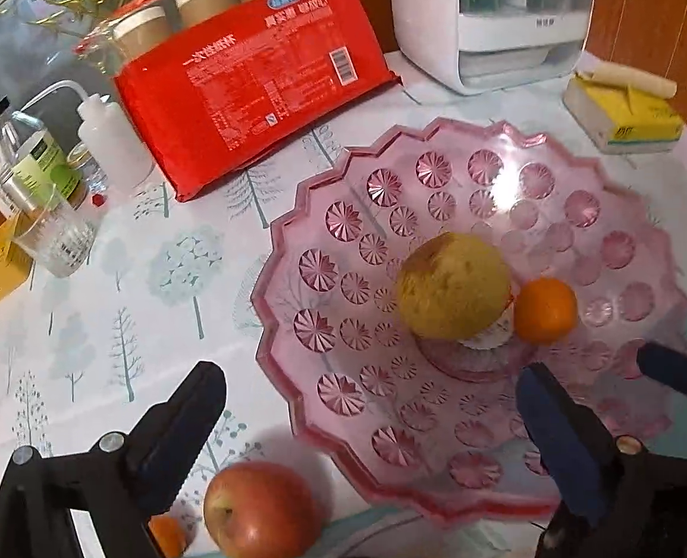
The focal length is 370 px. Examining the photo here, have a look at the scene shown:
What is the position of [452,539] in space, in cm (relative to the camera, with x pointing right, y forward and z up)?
(6.4, 17.7, -16.3)

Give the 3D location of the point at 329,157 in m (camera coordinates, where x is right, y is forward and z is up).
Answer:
(-0.016, 0.363, 0.124)

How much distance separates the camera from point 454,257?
8.05 inches

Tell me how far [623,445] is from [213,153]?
1.203 ft

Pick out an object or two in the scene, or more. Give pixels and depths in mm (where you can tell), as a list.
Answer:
- small orange (546, 310): 205 mm
- red apple (262, 513): 157 mm
- pink glass fruit bowl (565, 171)
- yellow tissue box (625, 118): 275 mm
- yellow speckled pear (452, 287): 201 mm
- white appliance (482, 5): 280 mm

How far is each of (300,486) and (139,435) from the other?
136 mm

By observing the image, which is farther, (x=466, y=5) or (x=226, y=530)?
(x=466, y=5)

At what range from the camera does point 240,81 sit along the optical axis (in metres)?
0.30

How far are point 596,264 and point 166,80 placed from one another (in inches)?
15.36

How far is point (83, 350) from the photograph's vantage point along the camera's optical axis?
0.29 metres

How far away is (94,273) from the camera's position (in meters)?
0.34

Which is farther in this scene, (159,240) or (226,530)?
(159,240)

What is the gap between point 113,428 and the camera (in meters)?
0.24

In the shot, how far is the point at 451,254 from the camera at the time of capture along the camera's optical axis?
0.21 meters

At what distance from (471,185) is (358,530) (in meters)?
0.27

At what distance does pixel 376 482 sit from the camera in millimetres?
146

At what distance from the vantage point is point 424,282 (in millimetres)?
208

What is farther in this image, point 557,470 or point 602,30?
point 602,30
